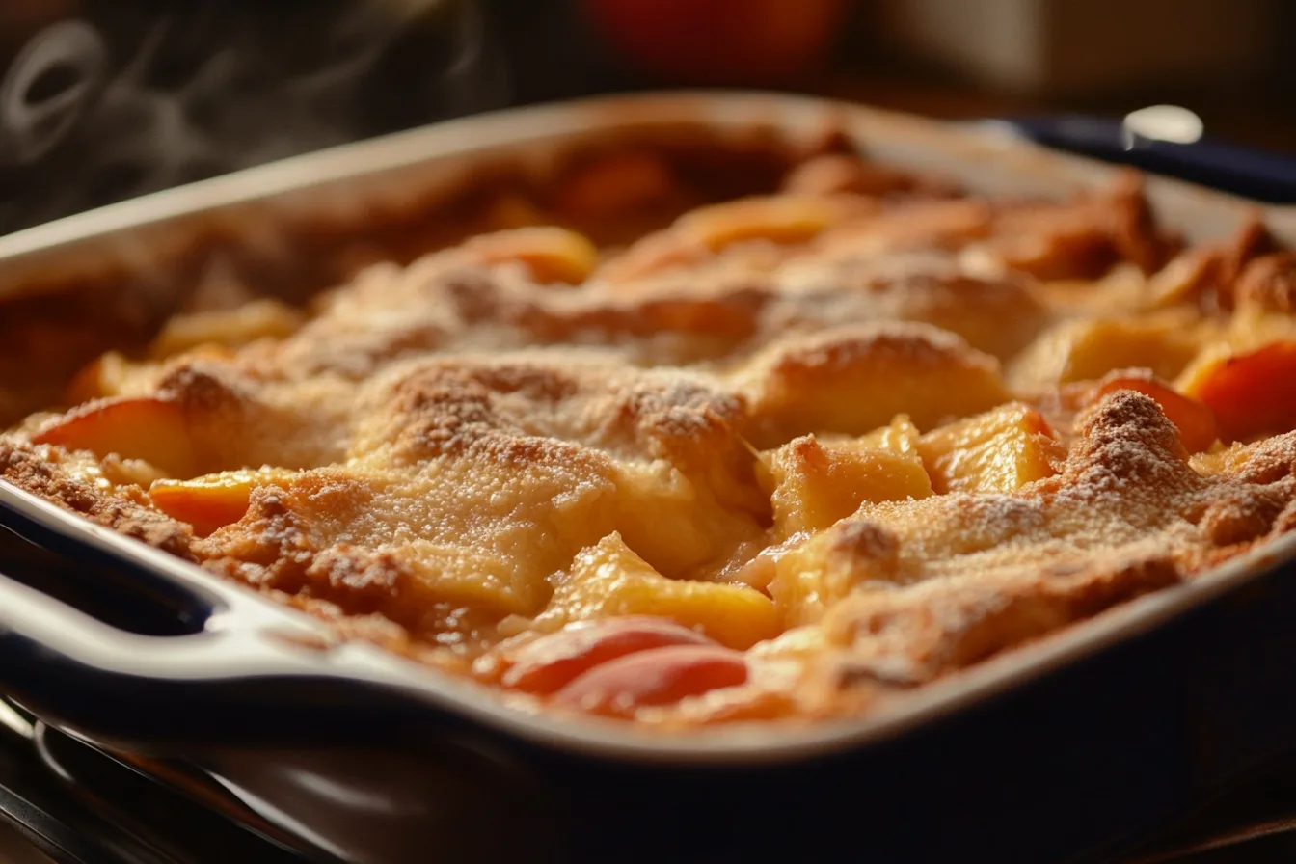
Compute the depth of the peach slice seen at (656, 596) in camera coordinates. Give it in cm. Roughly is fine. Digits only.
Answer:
44
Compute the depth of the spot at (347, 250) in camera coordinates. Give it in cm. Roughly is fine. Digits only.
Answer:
66
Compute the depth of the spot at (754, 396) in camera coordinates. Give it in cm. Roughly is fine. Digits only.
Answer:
52
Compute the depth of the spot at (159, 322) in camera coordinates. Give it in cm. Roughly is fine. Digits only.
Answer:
62
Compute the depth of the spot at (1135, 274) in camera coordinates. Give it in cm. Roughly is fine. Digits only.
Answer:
62
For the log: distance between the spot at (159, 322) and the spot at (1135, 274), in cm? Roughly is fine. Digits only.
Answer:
26
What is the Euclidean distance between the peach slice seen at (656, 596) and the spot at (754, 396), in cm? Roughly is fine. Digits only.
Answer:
9
